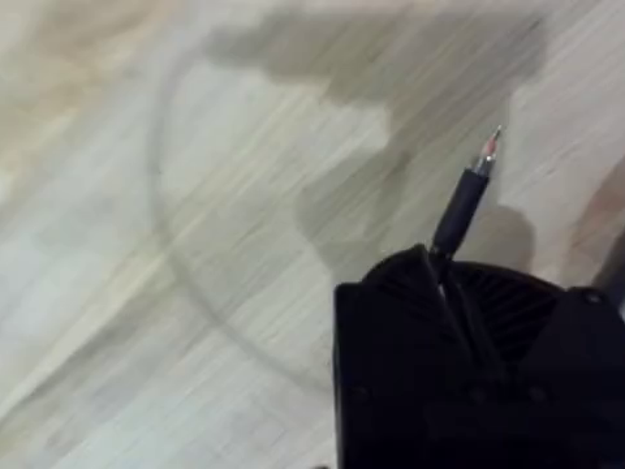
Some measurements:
the surface at 482,18 vs the surface at 146,343, which is further away
=> surface at 146,343
How far into the scene is the surface at 112,270, counting from the camera in mm? Digits only.
=> 286
Checking: how far is the surface at 37,355 from my camera right now in mm? Digits only.
=> 305
